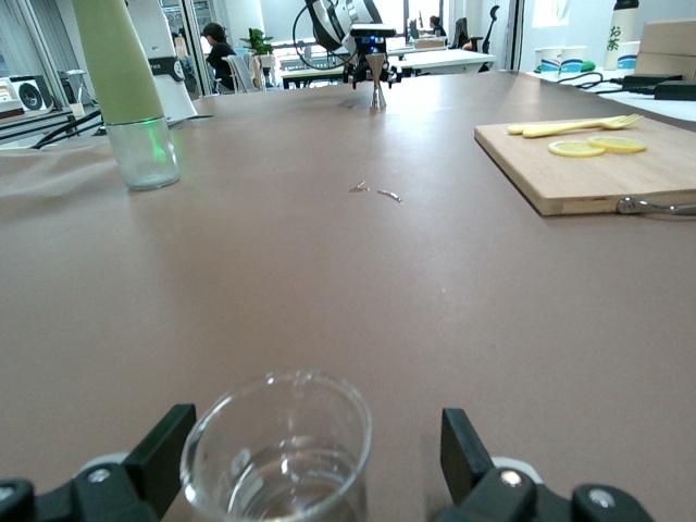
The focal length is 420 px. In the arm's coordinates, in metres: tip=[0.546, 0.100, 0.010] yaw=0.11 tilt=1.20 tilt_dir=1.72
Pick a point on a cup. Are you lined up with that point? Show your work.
Cup: pixel (277, 457)
Spot straight below the gripper: (327, 439)
Error right in the image: about -0.020 m
Error up in the image: about -0.007 m
Image right, in the arm's axes = (cos(yaw), sin(yaw)) = (cos(0.11), sin(0.11)) = (0.994, 0.110)
Image up, in the arm's axes = (-sin(yaw), cos(yaw)) = (-0.110, 0.994)
Move = error right * image right + error up * image up = -0.020 * (0.994, 0.110) + (-0.007) * (-0.110, 0.994) = (-0.019, -0.009) m
Goal = tip + move = (0.546, 0.100) + (-0.019, -0.009) = (0.527, 0.091) m
Length of the move = sqrt((-0.019)^2 + (-0.009)^2) = 0.021 m
Lined up (within 0.02 m)? 0.021 >= 0.02, so no
